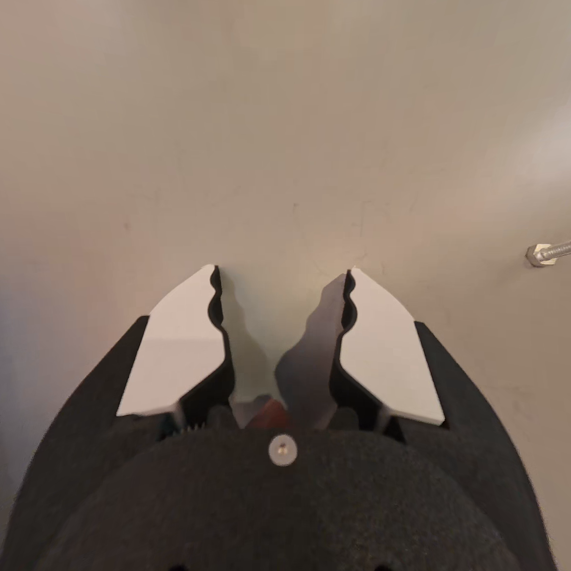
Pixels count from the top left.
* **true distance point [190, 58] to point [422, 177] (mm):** 183
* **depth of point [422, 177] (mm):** 163
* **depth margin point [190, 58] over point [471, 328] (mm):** 25
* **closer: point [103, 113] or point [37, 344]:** point [37, 344]
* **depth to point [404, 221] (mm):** 156
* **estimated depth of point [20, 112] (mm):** 156
